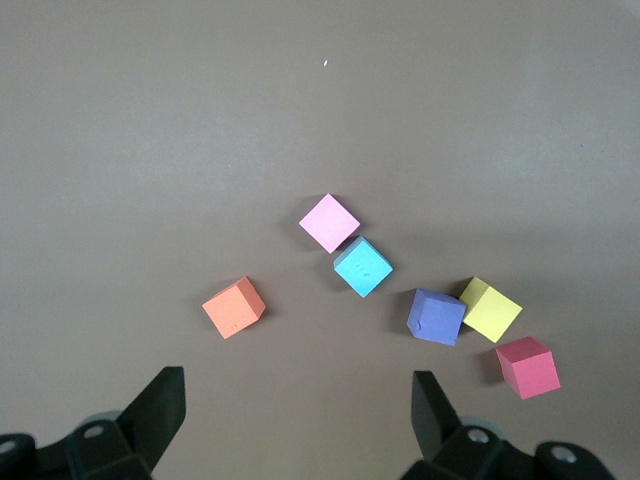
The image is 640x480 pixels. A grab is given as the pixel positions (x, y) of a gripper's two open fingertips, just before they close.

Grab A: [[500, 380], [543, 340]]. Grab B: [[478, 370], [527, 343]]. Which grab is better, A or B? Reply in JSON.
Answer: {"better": "A", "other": "finger_hits_object"}

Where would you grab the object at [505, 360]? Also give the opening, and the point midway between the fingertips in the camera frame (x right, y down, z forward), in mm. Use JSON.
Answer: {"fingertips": [[509, 389], [540, 340]], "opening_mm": 90, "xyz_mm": [312, 186, 594]}

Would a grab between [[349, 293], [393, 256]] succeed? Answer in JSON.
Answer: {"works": true}

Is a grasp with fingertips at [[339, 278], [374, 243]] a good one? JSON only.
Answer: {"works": true}

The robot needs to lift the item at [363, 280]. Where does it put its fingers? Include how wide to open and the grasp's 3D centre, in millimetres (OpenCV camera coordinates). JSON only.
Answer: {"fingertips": [[341, 286], [380, 243]], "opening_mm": 87, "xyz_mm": [56, 30, 576]}

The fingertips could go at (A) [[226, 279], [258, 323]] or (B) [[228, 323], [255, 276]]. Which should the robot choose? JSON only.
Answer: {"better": "A", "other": "finger_hits_object"}

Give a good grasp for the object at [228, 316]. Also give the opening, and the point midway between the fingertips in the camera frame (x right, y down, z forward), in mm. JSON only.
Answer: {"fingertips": [[223, 280], [249, 329]], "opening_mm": 85, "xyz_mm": [-132, 92, 587]}

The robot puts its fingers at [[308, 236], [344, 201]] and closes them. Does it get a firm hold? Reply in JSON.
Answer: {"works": true}

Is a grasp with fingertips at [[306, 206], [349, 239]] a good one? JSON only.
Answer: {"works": true}

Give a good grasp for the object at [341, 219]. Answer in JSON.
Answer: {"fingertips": [[309, 202], [349, 241]]}

